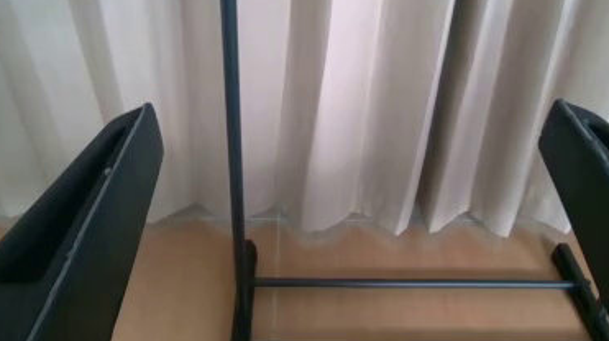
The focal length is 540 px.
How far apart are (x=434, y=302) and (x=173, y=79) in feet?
2.436

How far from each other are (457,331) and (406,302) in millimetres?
121

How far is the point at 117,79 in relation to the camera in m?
1.079

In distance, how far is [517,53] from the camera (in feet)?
3.483

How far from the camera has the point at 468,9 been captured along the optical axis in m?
0.969

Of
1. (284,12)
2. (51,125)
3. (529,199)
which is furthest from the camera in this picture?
(529,199)

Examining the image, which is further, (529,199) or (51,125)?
(529,199)

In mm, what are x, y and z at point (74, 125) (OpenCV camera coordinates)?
(-500, -100, 1170)

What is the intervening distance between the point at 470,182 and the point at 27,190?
1062 mm

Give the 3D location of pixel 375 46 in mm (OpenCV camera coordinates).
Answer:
(144, -254, 1079)

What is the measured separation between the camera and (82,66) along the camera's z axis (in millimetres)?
1076

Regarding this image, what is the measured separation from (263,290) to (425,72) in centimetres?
58.3

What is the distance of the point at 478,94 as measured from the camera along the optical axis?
1099 millimetres

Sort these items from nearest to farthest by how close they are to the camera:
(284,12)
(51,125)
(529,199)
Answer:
(284,12)
(51,125)
(529,199)

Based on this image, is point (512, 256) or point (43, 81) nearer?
point (43, 81)

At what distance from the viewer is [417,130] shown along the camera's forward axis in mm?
1119

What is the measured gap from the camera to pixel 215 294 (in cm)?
119.3

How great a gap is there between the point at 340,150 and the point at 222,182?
0.291 m

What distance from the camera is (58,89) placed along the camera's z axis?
3.644 ft

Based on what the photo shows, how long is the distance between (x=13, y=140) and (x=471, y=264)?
1088mm

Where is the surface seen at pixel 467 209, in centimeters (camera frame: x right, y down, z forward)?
(41.0, 9.6, 135.2)

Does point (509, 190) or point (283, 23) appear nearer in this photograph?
point (283, 23)

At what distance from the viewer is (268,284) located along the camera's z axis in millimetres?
1194
